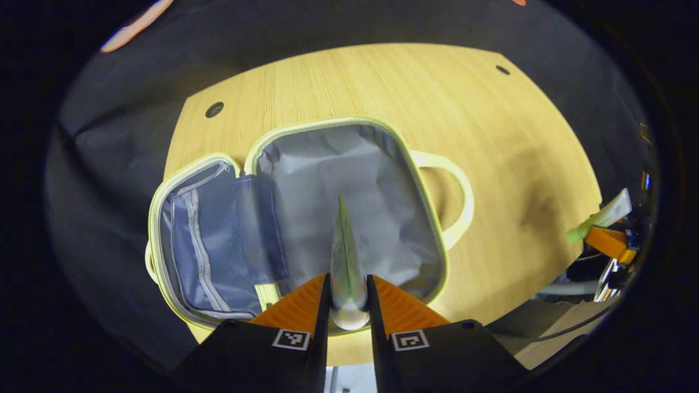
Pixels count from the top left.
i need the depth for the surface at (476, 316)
253mm
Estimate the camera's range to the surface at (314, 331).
74mm
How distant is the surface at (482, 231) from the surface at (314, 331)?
331mm
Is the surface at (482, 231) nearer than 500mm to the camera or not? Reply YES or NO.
YES
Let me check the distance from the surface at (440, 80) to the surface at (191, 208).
619mm
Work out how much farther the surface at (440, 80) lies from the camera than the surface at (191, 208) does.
101mm
